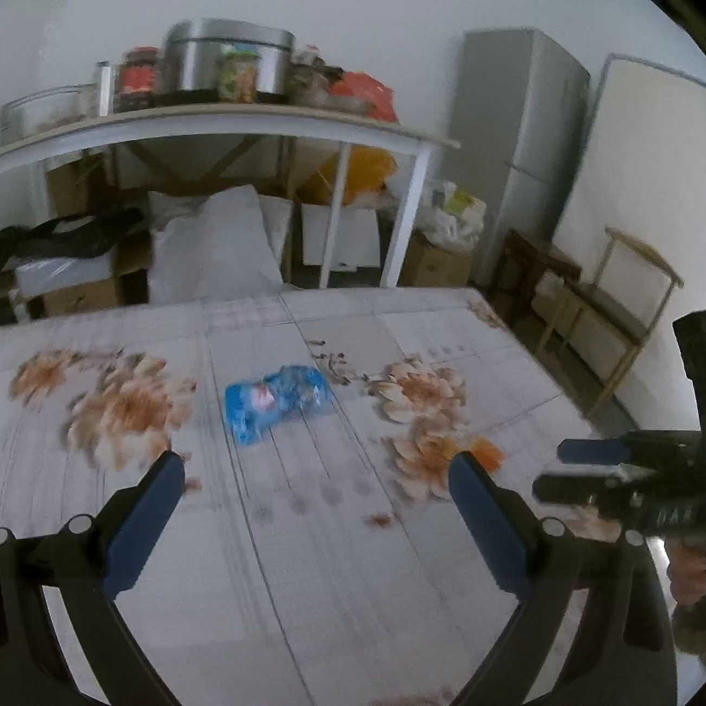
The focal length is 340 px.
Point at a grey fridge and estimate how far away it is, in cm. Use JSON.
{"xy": [513, 142], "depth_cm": 116.3}
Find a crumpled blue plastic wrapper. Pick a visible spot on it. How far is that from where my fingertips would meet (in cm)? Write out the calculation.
Where the fingertips would meet: at (311, 454), depth ≈ 13.1 cm
Crumpled blue plastic wrapper: at (277, 396), depth ≈ 25.3 cm
Ahead = object depth − fingertip depth = 25.3 − 13.1 = 12.2 cm
Right of the fingertips ≈ -2.6 cm
Down from the fingertips ≈ -1.3 cm
Distance = √(ahead² + right² + down²) = √(12.2² + (-2.6)² + (-1.3)²) = 12.5 cm
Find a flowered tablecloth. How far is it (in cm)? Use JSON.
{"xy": [312, 569], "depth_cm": 18.1}
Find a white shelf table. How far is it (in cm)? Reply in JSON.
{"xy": [182, 130], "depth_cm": 43.3}
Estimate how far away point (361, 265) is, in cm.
150.1
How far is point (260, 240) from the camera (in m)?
1.112
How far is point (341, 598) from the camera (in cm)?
16.7
